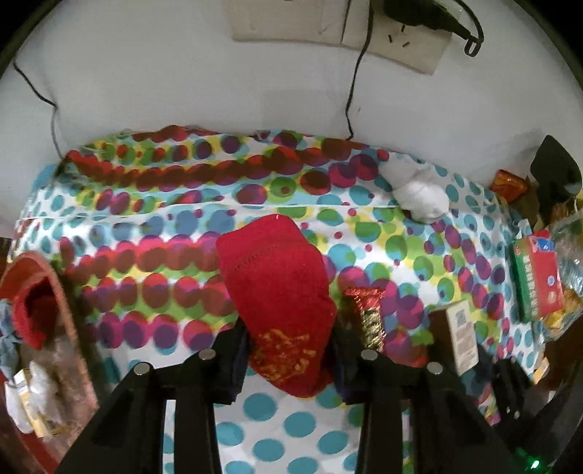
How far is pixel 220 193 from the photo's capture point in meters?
0.194

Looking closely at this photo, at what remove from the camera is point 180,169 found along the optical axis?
0.205 m

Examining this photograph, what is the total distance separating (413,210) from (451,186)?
10.4 centimetres

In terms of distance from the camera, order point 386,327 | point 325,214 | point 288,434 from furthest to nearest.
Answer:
point 325,214, point 386,327, point 288,434

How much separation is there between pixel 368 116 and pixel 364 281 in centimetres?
16.2

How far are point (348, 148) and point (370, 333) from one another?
18.4 cm

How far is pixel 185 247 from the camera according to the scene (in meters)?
0.176

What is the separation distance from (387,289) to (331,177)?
0.117 metres

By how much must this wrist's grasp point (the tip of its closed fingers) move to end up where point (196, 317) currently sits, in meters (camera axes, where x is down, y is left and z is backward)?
(0.017, 0.070, -0.027)

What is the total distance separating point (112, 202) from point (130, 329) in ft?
0.462

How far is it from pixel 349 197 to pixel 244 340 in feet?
0.526

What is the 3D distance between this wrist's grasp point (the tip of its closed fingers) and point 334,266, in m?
0.065

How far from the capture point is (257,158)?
0.209 metres

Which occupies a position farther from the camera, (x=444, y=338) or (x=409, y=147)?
(x=409, y=147)

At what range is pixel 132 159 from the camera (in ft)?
0.682

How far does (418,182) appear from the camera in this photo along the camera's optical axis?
0.561 feet

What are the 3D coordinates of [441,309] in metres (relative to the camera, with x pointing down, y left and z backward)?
(0.047, -0.126, -0.147)

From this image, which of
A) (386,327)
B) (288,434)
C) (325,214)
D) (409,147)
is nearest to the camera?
(288,434)

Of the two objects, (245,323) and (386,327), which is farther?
(386,327)

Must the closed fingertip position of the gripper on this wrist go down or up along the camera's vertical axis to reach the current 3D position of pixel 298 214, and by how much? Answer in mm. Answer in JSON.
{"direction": "up", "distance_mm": 66}

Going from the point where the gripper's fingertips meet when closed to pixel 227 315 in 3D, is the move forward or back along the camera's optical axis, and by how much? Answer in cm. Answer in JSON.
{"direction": "forward", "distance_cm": 3.0}

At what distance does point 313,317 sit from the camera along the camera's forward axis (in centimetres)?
9.2

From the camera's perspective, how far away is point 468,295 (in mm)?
173

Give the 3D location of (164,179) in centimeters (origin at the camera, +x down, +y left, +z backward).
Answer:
(-7.5, 12.9, -20.0)

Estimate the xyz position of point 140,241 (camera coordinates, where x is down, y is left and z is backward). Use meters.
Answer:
(-0.009, 0.135, -0.174)

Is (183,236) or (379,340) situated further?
(183,236)

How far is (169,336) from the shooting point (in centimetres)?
15.1
